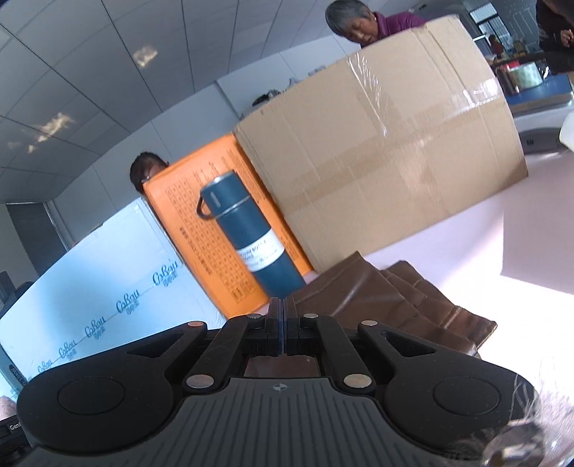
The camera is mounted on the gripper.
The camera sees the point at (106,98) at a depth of 86.9in.
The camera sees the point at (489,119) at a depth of 10.8in.
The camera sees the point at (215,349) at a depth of 2.8in.
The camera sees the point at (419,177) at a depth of 13.6in.
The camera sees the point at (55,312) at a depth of 13.8in.
